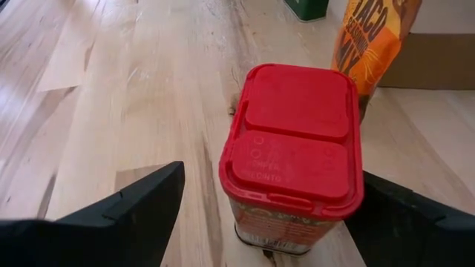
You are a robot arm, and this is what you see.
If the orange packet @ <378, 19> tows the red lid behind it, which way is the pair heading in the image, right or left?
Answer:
right
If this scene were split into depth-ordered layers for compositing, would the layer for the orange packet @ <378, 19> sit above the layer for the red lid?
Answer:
no
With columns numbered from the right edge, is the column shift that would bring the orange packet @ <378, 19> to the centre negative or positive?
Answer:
positive
